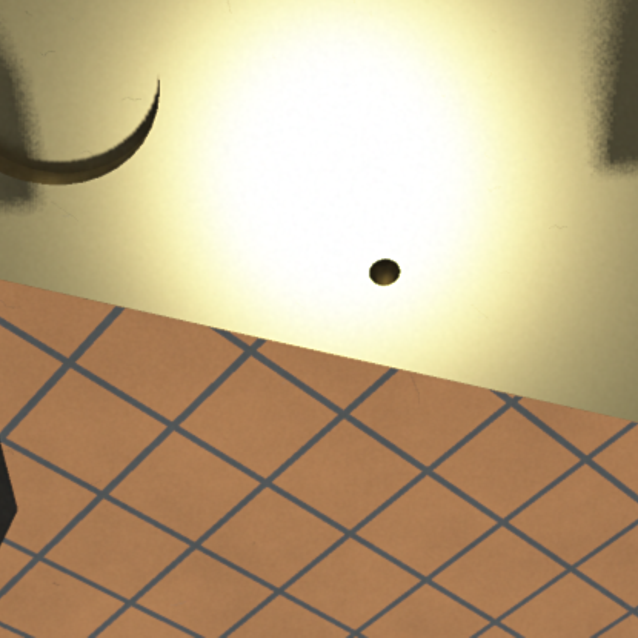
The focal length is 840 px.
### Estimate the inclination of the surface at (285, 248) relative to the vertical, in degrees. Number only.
90

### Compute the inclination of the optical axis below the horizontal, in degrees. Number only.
56

